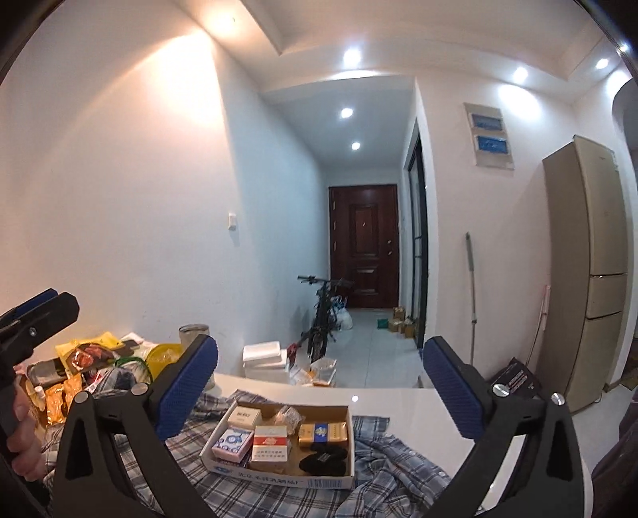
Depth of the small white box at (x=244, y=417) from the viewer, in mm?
~382mm
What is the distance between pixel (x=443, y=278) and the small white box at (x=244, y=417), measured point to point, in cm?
~138.4cm
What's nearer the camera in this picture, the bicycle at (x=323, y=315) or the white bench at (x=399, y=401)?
the white bench
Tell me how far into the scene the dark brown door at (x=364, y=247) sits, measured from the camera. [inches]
~166.4in
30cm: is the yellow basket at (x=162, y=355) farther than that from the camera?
yes
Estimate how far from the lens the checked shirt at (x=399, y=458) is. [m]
~0.285m
